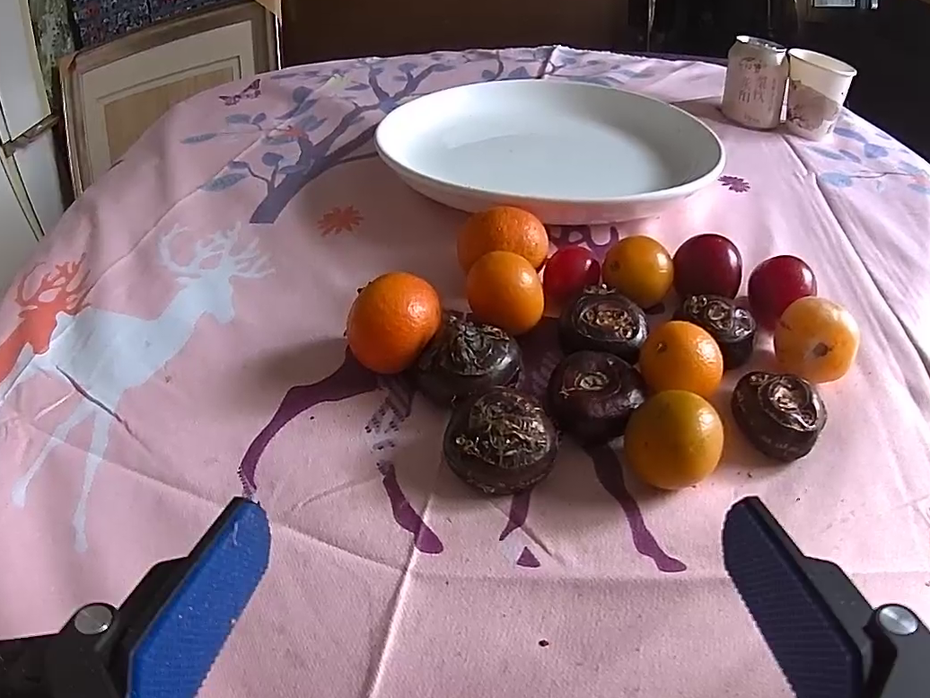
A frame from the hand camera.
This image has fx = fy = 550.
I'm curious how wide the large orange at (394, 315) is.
36mm

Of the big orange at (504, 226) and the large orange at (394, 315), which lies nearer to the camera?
The large orange

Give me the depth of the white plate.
411mm

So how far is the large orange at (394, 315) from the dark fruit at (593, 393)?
87mm

